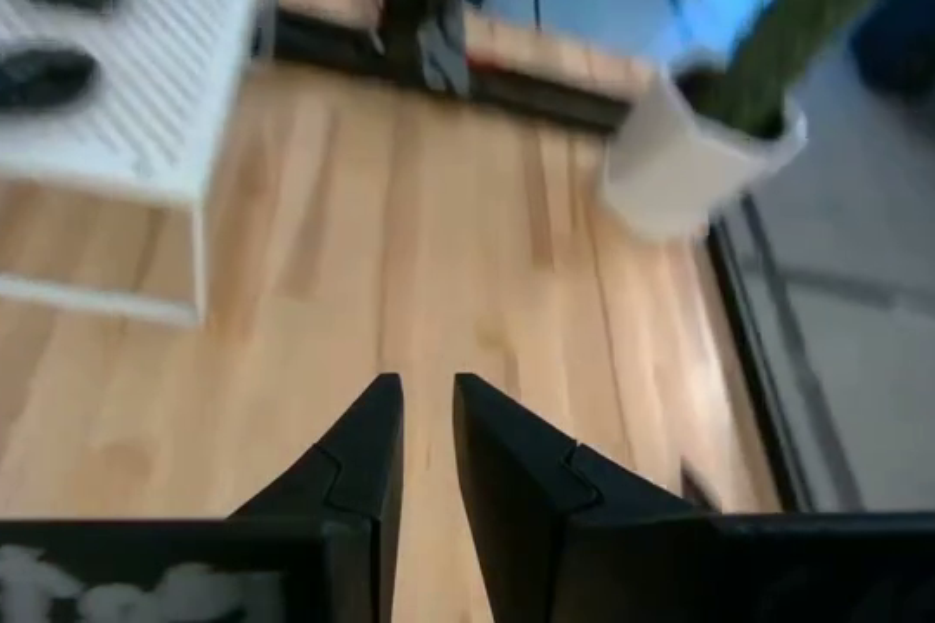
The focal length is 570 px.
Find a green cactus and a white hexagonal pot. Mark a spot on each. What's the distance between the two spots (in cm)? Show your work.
Green cactus: at (741, 96), depth ~ 47.3 cm
White hexagonal pot: at (684, 163), depth ~ 49.4 cm
Difference in the image plane ~ 6.5 cm
Depth difference = 49.4 - 47.3 = 2.1 cm
Distance = sqrt(difference in the image plane**2 + depth difference**2) = sqrt(6.5**2 + 2.1**2) = 6.8 cm
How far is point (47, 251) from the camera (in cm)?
42.4
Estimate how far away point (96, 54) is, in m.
0.327
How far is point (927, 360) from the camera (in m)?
1.856
